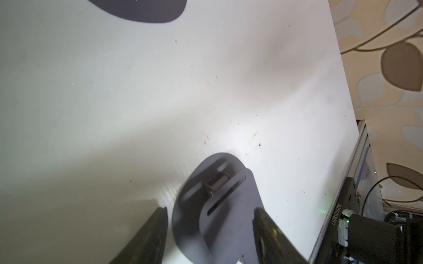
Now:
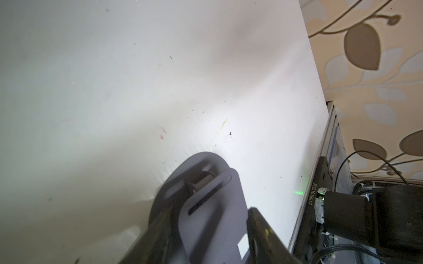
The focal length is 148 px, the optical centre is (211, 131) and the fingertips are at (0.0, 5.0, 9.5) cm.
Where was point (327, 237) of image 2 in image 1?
[350, 262]
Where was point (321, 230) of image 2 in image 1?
[344, 253]
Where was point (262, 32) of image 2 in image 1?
[294, 51]
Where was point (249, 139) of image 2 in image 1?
[275, 151]
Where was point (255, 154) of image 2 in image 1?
[280, 166]
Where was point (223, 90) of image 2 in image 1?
[257, 104]
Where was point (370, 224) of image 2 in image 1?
[401, 255]
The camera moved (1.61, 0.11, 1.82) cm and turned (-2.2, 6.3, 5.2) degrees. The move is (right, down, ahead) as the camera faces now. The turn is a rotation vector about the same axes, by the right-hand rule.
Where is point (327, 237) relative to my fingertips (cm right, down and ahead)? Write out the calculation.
Same point in image 1: (350, 262)
Lens distortion: small
Without the rotation = (350, 262) rotated by (2.2, -6.3, -5.2) degrees = (328, 230)
Disparity in y = 230 - 237 = -7 px, too small to triangulate
Estimated depth ≈ 24.3 cm
Right of the camera ≈ 19.2 cm
Down from the camera ≈ 16.3 cm
Offset = (right, down, depth) - fingertips = (19.2, 16.3, 24.3) - (0.0, 5.0, 9.5) = (19.2, 11.3, 14.8) cm
Would the fingertips close on that exact spot? no
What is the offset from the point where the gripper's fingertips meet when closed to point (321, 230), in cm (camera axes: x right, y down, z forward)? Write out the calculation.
Same point in image 1: (344, 253)
Lens distortion: small
Without the rotation = (344, 253) rotated by (2.2, -6.3, -5.2) degrees = (323, 224)
Disparity in y = 224 - 230 = -6 px, too small to triangulate
Estimated depth ≈ 23.6 cm
Right of the camera ≈ 17.7 cm
Down from the camera ≈ 14.8 cm
Offset = (right, down, depth) - fingertips = (17.7, 14.8, 23.6) - (0.0, 5.0, 9.5) = (17.7, 9.8, 14.1) cm
Would the fingertips close on that exact spot? no
